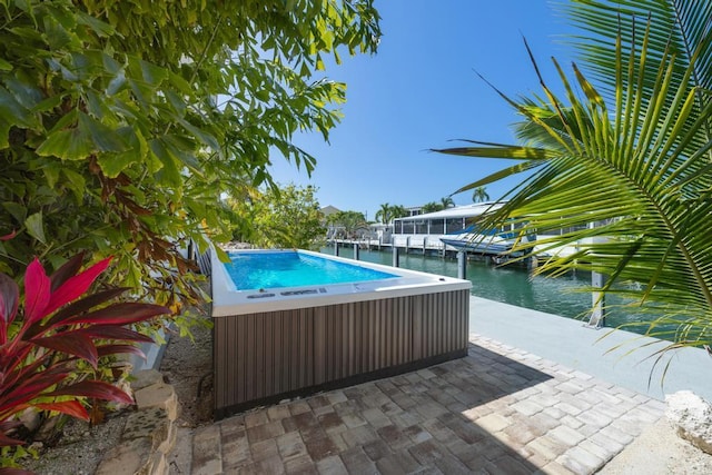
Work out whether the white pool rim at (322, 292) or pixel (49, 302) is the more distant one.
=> The white pool rim at (322, 292).
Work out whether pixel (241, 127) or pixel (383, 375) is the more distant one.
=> Pixel (383, 375).
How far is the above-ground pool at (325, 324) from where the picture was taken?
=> 301cm.
